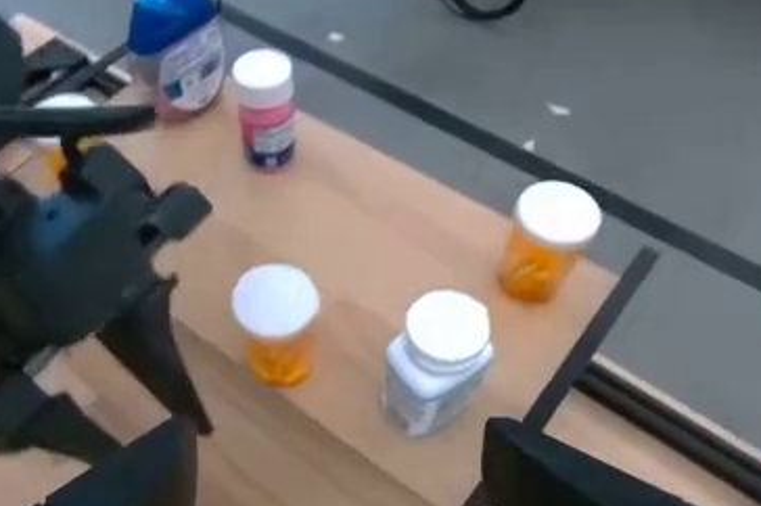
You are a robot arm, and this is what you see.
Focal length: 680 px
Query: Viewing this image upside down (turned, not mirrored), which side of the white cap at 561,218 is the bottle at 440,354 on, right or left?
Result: right
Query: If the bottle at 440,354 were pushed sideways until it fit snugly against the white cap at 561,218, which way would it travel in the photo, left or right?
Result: right
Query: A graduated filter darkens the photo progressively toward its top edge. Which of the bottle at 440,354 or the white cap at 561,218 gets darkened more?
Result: the white cap
